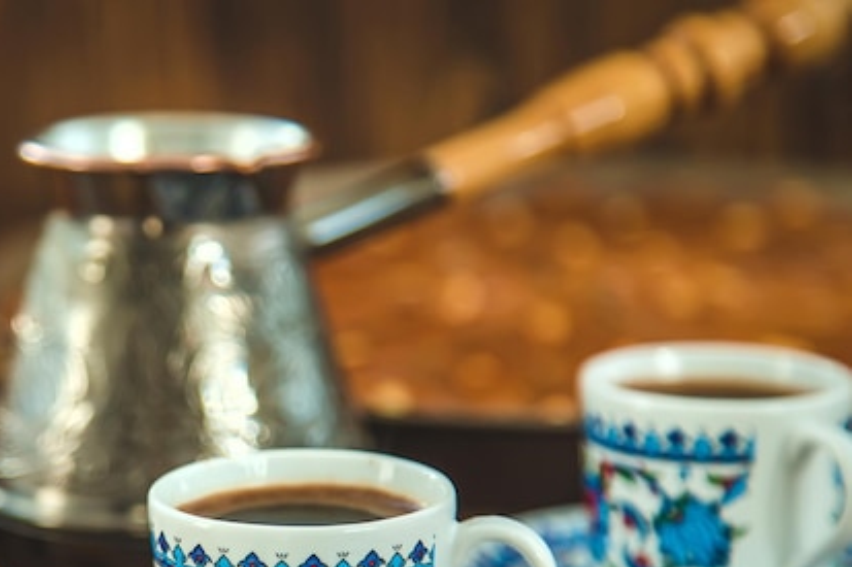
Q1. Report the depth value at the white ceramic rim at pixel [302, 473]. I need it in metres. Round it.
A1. 0.60

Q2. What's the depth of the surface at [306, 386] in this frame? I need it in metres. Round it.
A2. 0.70

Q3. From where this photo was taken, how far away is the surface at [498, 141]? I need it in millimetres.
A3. 729

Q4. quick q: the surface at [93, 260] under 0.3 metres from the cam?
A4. No.

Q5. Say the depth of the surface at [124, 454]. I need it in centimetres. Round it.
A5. 68

